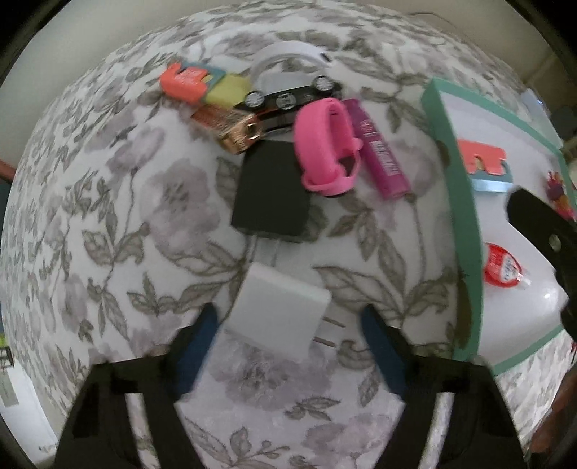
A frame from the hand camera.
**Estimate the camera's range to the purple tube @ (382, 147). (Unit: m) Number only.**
0.125

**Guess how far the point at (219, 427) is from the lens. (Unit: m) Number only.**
0.117

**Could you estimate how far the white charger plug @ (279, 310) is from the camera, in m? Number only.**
0.101

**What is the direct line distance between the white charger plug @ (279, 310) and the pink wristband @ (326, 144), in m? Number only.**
0.078

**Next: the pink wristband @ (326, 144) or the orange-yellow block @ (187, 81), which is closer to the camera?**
pink wristband

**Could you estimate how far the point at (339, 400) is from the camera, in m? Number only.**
0.117

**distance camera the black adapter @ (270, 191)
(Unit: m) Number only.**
0.108

